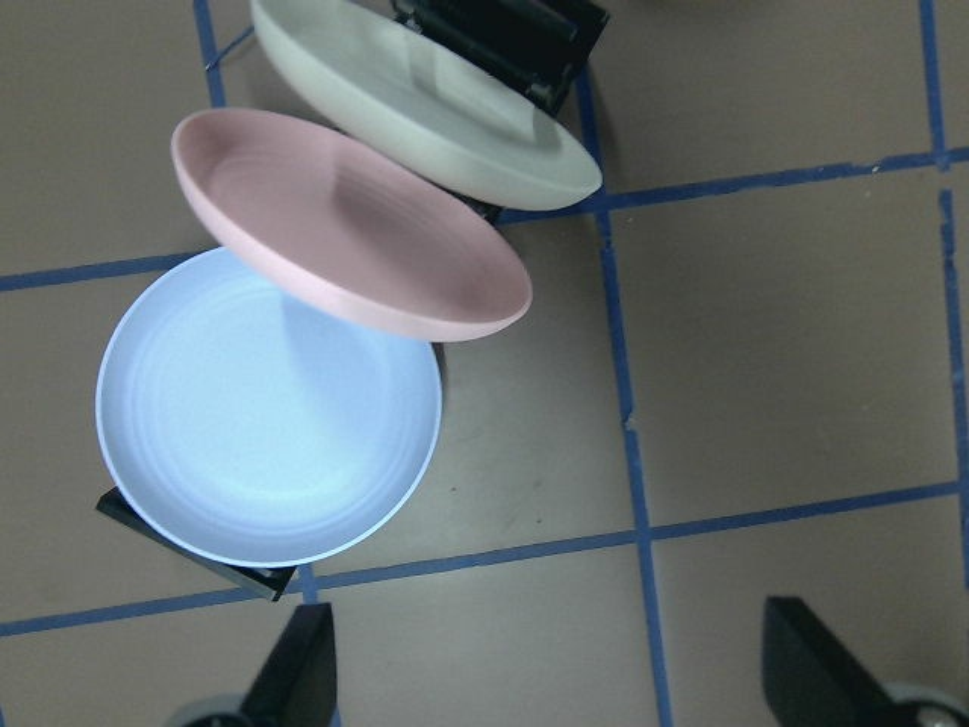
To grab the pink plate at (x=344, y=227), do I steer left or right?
That's left.

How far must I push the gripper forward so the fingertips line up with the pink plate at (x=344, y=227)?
23.1 cm ahead.

